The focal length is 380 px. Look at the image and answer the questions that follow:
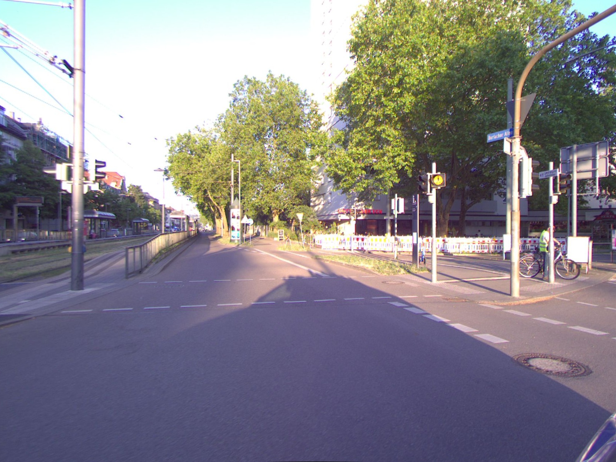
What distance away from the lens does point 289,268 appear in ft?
49.6

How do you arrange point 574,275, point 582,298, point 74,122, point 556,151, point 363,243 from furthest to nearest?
point 363,243 → point 556,151 → point 574,275 → point 74,122 → point 582,298

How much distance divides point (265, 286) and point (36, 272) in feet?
28.6

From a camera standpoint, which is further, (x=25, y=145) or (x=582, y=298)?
(x=25, y=145)

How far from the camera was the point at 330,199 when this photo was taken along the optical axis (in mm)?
50993

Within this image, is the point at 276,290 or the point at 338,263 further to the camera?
the point at 338,263

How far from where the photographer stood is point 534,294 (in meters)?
8.97

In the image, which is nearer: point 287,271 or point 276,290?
point 276,290

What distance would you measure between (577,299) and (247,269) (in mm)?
10629

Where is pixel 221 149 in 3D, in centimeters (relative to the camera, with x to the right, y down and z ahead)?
(-1206, -1091, 5355)

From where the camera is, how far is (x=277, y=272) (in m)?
13.7

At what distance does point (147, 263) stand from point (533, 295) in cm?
1275

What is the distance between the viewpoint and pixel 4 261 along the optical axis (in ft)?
57.7

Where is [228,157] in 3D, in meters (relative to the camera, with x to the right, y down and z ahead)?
(-12.01, -10.63, 57.79)

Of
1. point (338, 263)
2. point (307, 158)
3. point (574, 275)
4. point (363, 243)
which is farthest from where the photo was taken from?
point (363, 243)

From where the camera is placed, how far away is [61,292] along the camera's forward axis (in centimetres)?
914

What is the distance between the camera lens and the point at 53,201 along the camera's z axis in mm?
55409

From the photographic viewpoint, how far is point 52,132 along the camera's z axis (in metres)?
68.4

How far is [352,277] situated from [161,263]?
827 cm

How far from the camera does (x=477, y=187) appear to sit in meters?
44.4

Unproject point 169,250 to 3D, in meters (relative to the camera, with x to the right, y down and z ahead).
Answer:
(-7.81, 1.06, 21.70)

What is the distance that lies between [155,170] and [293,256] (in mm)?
9168

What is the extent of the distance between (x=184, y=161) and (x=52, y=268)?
48.6 metres
